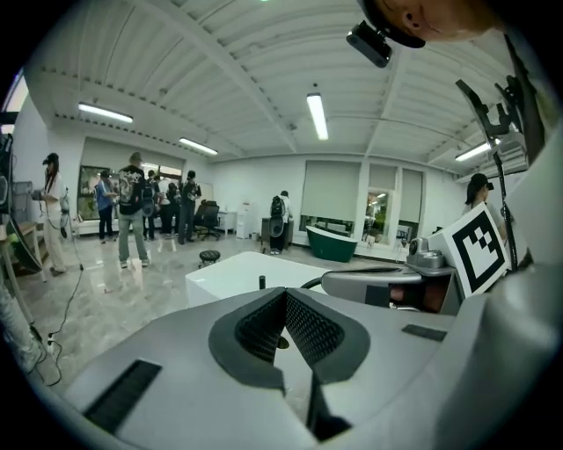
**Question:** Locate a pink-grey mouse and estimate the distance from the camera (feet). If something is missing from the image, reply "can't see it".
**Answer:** can't see it

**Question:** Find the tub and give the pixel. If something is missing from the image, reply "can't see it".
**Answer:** (x=332, y=247)

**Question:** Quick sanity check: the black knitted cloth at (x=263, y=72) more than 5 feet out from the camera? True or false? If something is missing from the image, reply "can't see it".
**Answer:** can't see it

